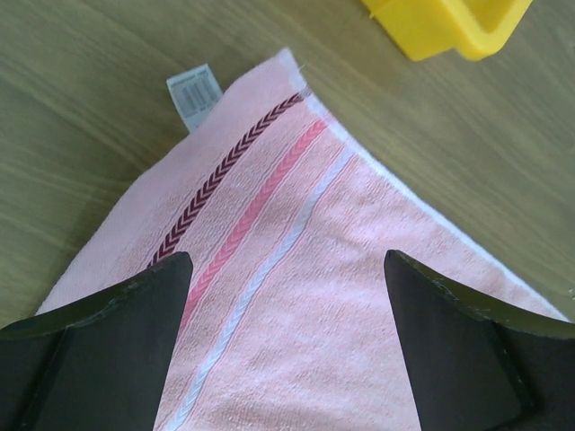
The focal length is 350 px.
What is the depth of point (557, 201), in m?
0.32
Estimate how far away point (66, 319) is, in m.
0.08
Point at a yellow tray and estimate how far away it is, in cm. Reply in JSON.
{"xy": [449, 27], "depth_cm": 19.2}
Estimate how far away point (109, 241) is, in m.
0.18
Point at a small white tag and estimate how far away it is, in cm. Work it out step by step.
Pixel: (195, 95)
Edge pixels: (185, 72), (207, 116)
Apparent span = √((207 − 185)² + (116 − 72)²) = 49 px
Real span ≈ 2.6 cm
Distance from the camera = focal length × real span ÷ apparent span = 350 × 2.6 ÷ 49 = 18.6 cm
